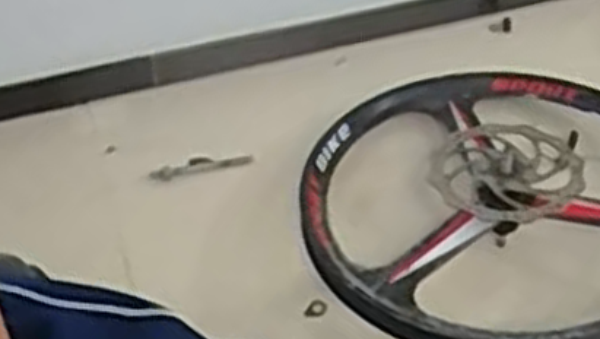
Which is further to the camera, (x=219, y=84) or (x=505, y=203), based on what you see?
(x=219, y=84)

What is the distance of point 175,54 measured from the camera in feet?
3.939

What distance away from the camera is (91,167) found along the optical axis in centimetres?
115.5

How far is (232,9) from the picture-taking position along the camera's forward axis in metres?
1.185

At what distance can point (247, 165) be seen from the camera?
115.8cm

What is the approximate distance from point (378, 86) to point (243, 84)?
0.513 ft

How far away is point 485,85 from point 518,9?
0.459 feet

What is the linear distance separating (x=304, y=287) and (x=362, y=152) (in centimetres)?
17.4

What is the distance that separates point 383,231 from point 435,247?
0.139 m

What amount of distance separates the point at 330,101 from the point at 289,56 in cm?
7.5

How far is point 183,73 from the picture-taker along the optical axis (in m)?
1.206

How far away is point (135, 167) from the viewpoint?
3.813 ft

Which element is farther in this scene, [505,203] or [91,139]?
[91,139]

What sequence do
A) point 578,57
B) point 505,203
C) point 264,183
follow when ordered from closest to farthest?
point 505,203 < point 264,183 < point 578,57

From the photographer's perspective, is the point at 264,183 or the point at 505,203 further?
the point at 264,183

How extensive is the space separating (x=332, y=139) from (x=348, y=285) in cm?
22.1

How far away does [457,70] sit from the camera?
4.032ft

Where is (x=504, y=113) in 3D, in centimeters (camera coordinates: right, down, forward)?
(23.1, -6.4, 117.7)

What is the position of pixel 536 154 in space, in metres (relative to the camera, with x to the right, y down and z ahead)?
(0.245, -0.016, 1.076)

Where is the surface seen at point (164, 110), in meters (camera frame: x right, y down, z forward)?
(-0.151, -0.066, 1.185)

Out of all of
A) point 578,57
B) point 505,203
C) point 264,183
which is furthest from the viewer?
point 578,57

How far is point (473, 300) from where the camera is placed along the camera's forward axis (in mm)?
1208

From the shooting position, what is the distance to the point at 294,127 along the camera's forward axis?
117.3 cm
